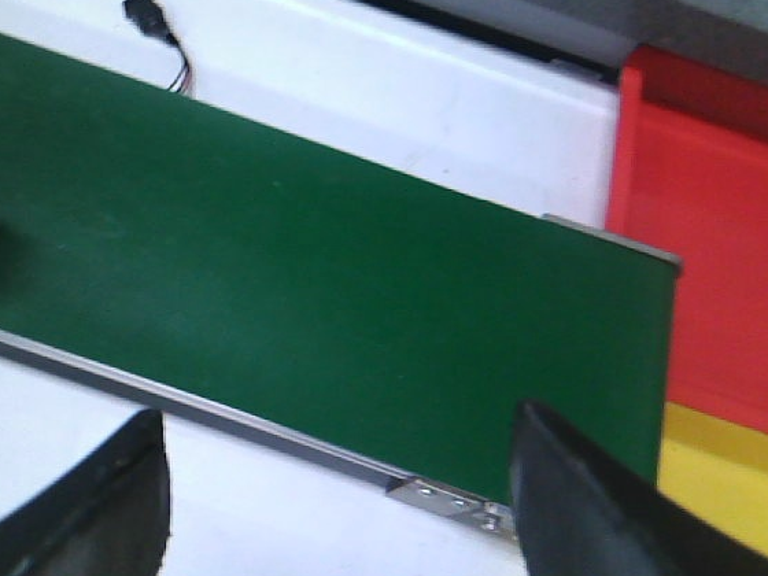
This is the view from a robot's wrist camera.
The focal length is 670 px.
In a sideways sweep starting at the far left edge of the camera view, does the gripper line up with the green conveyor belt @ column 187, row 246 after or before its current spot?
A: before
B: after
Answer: A
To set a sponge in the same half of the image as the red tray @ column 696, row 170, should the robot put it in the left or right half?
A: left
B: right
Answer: B
